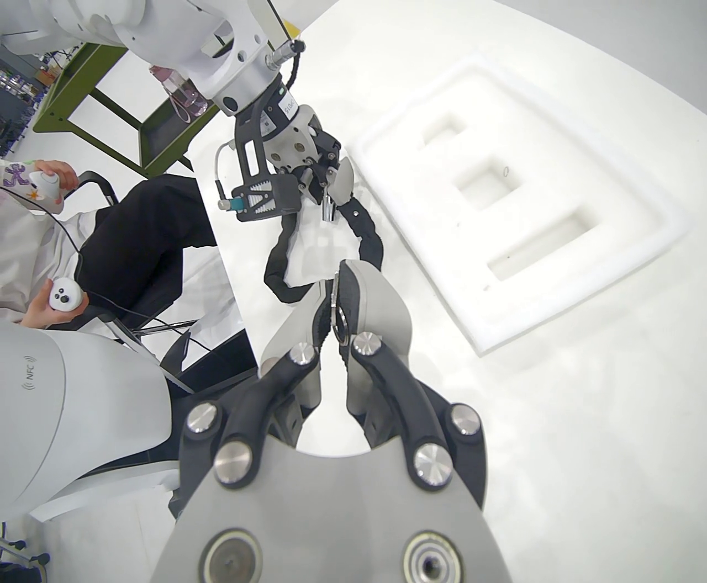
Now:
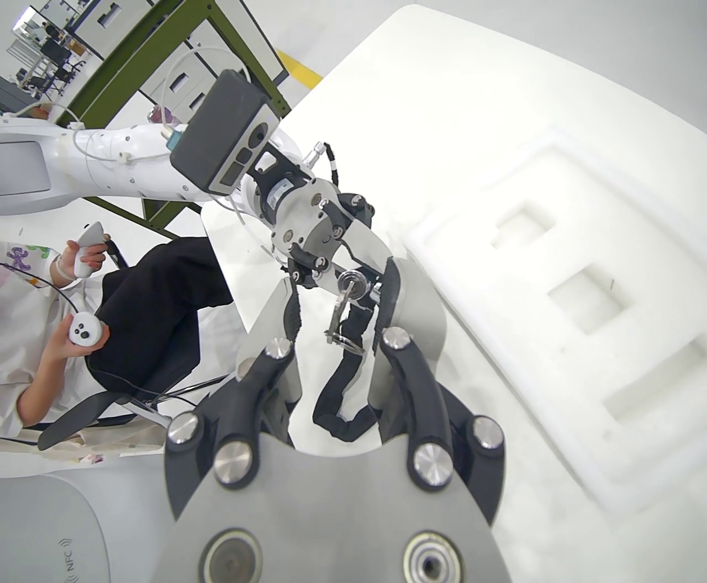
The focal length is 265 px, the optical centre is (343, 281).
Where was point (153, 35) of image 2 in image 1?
out of view
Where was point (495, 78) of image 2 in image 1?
[445, 22]
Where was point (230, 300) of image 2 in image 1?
[211, 238]
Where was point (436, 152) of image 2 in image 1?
[388, 84]
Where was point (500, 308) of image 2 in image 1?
[414, 196]
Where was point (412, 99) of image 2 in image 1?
[375, 42]
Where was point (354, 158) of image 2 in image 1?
[321, 93]
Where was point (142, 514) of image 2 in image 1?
[106, 371]
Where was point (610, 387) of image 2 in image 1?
[494, 251]
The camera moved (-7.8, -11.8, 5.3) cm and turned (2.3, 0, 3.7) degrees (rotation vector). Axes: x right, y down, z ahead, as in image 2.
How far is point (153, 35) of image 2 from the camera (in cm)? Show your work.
In image 1: out of view, so can't triangulate
Depth by eye: about 59.4 cm
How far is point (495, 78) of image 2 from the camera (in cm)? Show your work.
In image 1: (445, 22)
Lens distortion: too large to triangulate
Depth by eye: about 35.0 cm
